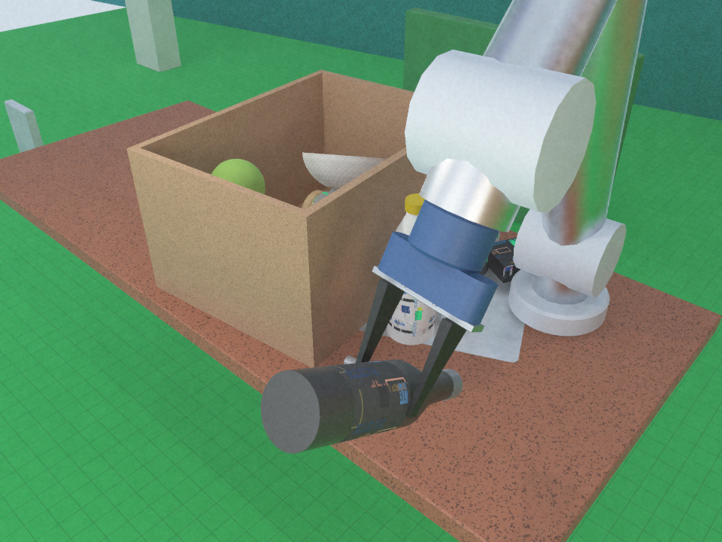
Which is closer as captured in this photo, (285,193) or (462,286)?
(462,286)

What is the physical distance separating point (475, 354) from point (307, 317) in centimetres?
22.8

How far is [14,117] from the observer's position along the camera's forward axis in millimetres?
2278

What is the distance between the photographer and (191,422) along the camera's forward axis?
1582mm

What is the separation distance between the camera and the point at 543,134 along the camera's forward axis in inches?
17.32

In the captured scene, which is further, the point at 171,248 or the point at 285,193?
the point at 285,193

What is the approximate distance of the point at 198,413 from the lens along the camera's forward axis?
1.606 metres

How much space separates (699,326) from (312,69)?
10.771 feet

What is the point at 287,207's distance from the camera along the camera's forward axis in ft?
2.334

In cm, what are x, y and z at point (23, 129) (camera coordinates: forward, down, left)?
(226.5, -49.4, 117.4)

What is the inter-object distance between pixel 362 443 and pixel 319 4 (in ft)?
12.779

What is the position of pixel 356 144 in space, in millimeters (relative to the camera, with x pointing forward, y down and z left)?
(1120, -217, 7)

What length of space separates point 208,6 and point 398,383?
4678 millimetres

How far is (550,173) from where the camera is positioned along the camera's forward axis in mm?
476

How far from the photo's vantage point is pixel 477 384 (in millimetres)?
798

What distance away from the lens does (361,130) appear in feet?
3.608

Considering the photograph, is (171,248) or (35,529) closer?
(171,248)
